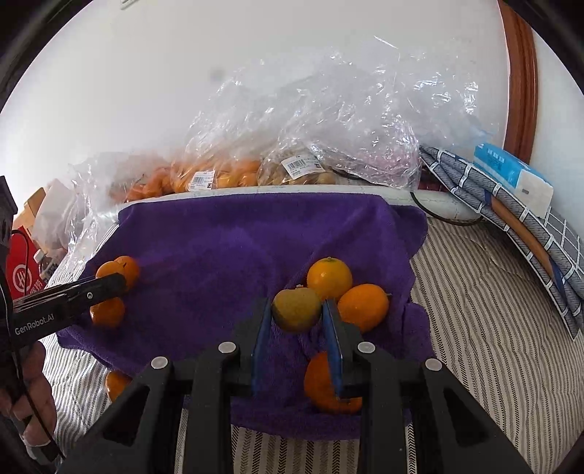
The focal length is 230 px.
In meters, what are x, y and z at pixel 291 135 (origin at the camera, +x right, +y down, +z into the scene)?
(-0.007, -0.162, 0.295)

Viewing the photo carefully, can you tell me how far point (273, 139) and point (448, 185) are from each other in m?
0.259

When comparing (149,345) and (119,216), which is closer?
(149,345)

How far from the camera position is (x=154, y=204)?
0.262 metres

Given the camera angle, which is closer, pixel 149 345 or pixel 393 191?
pixel 149 345

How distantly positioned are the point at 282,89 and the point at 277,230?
242mm

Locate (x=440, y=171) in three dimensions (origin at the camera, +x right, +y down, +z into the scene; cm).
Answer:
(18.0, -9.6, 22.9)

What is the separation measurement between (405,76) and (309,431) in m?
0.302

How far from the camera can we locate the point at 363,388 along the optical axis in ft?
0.212

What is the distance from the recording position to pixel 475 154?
0.281 meters

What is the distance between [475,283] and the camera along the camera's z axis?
16.6cm

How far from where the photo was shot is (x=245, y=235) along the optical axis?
0.230 metres

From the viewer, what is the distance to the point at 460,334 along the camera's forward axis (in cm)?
13.3

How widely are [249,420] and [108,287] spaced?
0.140m

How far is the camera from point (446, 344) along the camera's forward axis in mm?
130

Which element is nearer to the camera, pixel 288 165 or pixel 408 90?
pixel 408 90

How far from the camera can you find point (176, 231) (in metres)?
0.251

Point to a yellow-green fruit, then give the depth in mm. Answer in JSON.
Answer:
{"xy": [296, 309], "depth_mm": 112}
